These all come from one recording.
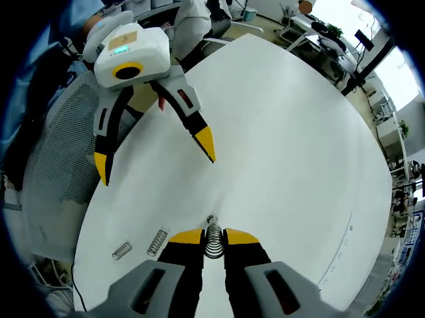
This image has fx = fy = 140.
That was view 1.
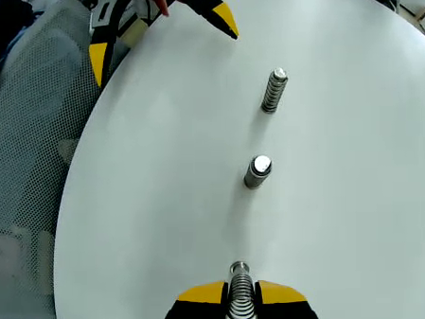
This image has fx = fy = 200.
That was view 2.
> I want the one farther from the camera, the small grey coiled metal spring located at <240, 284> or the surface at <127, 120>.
the surface at <127, 120>
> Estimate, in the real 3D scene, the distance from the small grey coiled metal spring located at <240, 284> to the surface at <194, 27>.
32.0 centimeters
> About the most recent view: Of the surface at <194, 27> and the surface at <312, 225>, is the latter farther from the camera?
no
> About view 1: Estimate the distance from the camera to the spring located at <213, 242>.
10.1 centimeters
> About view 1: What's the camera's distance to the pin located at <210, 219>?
20.1 centimeters
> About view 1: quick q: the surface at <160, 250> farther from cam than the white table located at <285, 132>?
no
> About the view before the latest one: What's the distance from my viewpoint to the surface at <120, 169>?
21.3 centimeters
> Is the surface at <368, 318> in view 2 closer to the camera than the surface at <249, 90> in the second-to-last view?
yes
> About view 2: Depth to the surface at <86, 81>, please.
24.0 centimeters
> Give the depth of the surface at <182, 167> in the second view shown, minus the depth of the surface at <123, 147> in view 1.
-3.1 centimeters
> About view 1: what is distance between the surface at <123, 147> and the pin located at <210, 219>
20.2 centimeters
